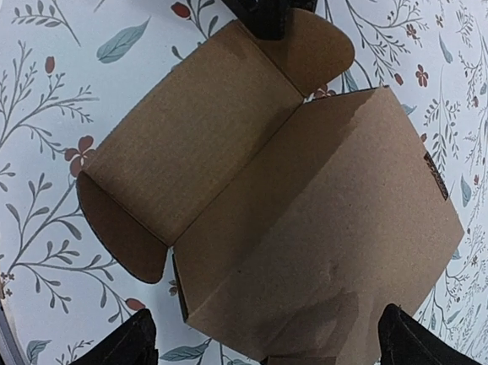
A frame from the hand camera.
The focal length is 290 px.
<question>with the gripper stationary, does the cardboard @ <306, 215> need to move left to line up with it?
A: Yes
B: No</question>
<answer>A</answer>
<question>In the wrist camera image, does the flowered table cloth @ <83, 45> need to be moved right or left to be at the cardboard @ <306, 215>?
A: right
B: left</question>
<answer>A</answer>
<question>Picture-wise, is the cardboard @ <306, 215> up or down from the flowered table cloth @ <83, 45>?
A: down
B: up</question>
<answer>A</answer>
